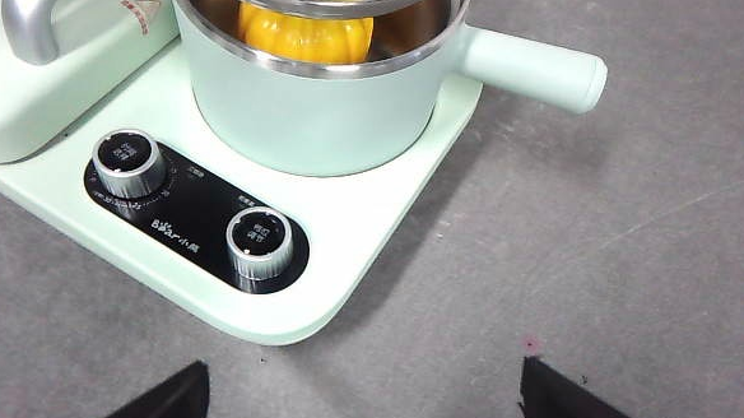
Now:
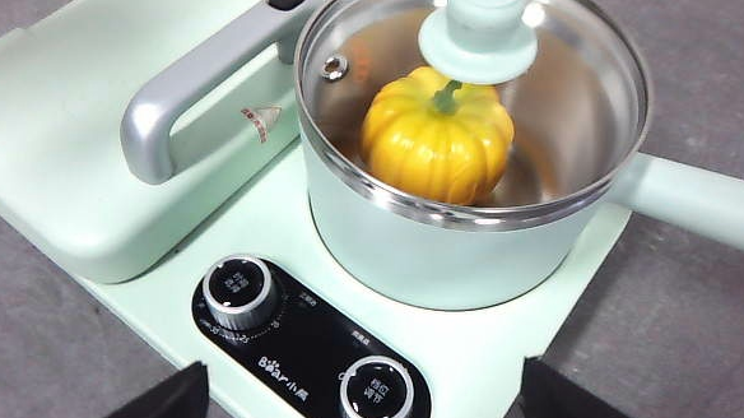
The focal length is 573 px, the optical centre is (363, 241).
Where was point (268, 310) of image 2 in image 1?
[157, 179]
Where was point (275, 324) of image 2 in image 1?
[166, 193]
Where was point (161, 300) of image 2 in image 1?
[52, 175]
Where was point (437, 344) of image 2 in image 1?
[314, 203]
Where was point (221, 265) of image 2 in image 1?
[108, 138]
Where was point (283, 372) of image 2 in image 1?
[175, 231]
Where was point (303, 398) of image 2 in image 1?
[195, 250]
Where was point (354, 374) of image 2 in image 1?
[238, 221]
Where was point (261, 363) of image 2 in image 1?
[154, 225]
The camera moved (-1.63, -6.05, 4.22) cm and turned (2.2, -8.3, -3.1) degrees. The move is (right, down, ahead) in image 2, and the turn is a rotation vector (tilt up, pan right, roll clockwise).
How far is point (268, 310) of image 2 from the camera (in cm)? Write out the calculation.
In image 1: (157, 179)
Lens distortion: small
Without the rotation = (157, 179) rotated by (-2.2, 8.3, 3.1) degrees = (250, 195)
Disparity in y = 195 − 310 = -115 px
Pixels from centre = 195 − 241 = -46 px
Depth = (focal length × move down − pixels from centre × move ahead) / disparity = (573 × (-6.05) − (-46) × 4.22) / (-115) = (-3466.65 − (-194.12)) / (-115) = -3272.53 / (-115) = 28.5 cm
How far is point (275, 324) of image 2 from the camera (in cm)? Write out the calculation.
In image 1: (166, 193)
Lens distortion: small
Without the rotation = (166, 193) rotated by (-2.2, 8.3, 3.1) degrees = (258, 209)
Disparity in y = 209 − 324 = -115 px
Pixels from centre = 209 − 241 = -32 px
Depth = (focal length × move down − pixels from centre × move ahead) / disparity = (573 × (-6.05) − (-32) × 4.22) / (-115) = (-3466.65 − (-135.04)) / (-115) = -3331.61 / (-115) = 29.0 cm
